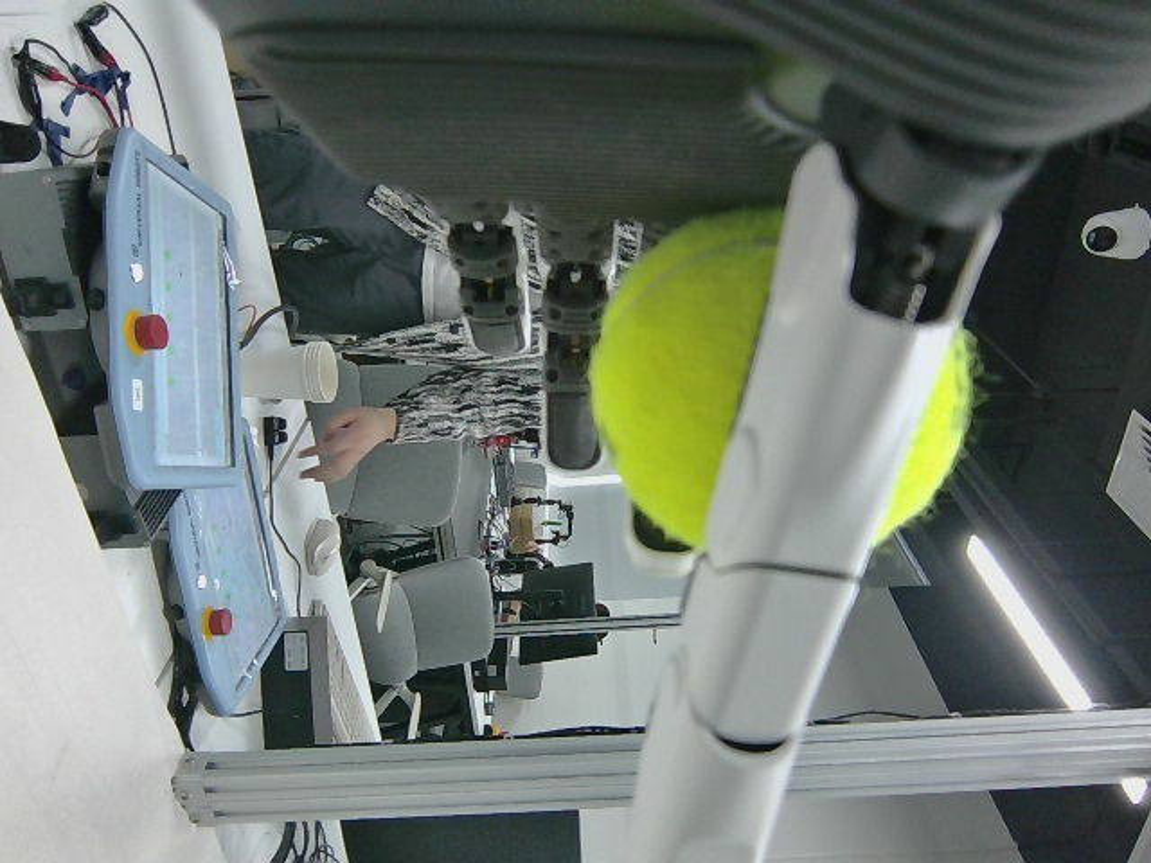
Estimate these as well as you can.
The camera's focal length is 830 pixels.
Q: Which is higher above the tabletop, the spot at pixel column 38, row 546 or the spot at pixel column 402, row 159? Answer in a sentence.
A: The one that's higher is the spot at pixel column 402, row 159.
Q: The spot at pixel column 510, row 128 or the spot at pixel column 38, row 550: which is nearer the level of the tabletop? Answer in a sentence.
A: The one that's lower is the spot at pixel column 38, row 550.
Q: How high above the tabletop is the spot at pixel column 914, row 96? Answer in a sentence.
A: Measured up from the tabletop, the spot at pixel column 914, row 96 is at 40.8 cm.
